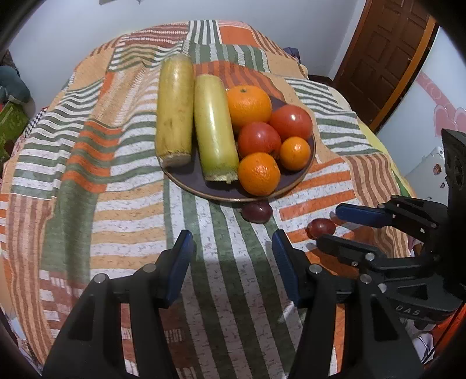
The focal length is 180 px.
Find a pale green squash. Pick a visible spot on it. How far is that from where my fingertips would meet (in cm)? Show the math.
Where the fingertips would meet: at (233, 234), depth ≈ 13.1 cm
Pale green squash: at (214, 128), depth ≈ 15.5 cm
Forward = object depth - fingertip depth = 15.5 - 13.1 = 2.4 cm
Right of the fingertips ≈ -1.8 cm
Down from the fingertips ≈ -8.9 cm
Straight-line distance = sqrt(forward^2 + right^2 + down^2) = sqrt(2.4^2 + (-1.8)^2 + (-8.9)^2) = 9.4 cm
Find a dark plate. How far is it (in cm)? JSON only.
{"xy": [291, 183], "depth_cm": 16.6}
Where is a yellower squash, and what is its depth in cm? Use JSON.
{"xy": [174, 107], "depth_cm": 13.8}
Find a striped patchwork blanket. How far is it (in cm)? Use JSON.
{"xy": [87, 163], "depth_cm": 16.1}
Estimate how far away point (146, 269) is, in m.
0.073
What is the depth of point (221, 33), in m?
0.398
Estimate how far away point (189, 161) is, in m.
0.168
